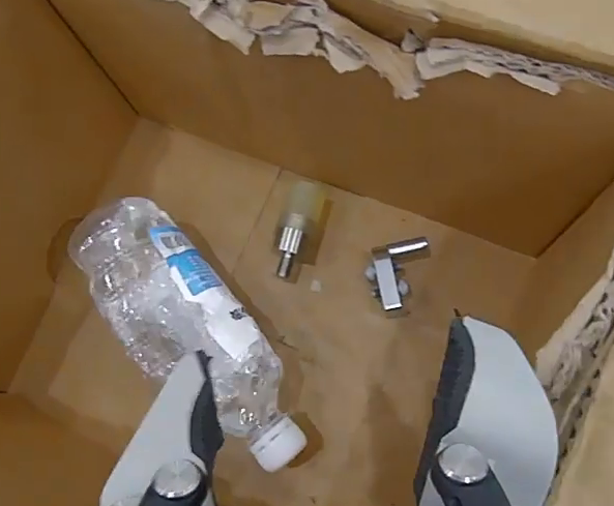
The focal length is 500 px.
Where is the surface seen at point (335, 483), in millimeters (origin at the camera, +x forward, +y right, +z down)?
(284, 14, 141)

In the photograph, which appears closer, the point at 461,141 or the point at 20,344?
the point at 461,141

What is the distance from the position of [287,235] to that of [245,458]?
5.61 inches

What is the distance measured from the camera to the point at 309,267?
1.074 ft

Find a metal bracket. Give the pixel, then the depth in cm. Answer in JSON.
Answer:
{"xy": [389, 271], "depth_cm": 29.8}

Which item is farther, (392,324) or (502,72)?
(392,324)

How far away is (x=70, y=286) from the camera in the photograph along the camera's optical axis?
34.8 cm

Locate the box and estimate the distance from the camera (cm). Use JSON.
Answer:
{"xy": [11, 228], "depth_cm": 30.1}

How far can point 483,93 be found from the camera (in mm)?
195

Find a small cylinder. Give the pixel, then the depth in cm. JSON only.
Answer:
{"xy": [296, 228], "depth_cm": 32.3}

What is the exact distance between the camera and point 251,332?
0.28m

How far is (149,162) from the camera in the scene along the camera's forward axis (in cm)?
36.7

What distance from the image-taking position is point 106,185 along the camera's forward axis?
365mm

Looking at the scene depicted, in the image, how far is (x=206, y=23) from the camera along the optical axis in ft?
0.74

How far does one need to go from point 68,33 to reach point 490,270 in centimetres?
27.6

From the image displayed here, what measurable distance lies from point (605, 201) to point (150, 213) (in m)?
0.24

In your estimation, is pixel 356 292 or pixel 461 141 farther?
pixel 356 292

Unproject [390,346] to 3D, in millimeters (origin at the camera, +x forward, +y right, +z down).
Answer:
(304, 49, 58)

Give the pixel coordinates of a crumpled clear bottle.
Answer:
(176, 309)

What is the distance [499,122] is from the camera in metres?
0.20

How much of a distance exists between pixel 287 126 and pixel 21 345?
0.23 meters
